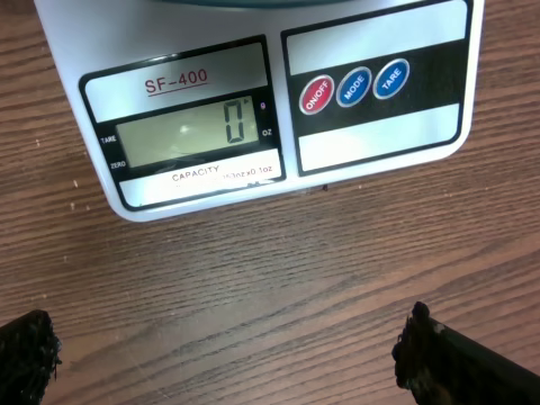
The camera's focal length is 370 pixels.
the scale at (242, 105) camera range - 13.7 centimeters.
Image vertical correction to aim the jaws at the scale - Up.
